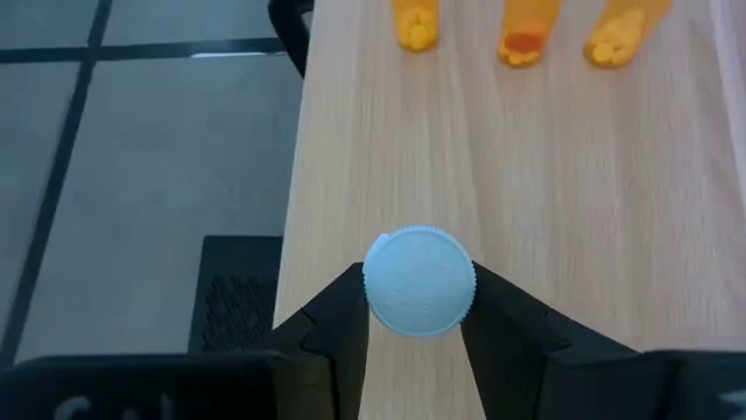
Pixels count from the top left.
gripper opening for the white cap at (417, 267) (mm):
26
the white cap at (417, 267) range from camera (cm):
8.9
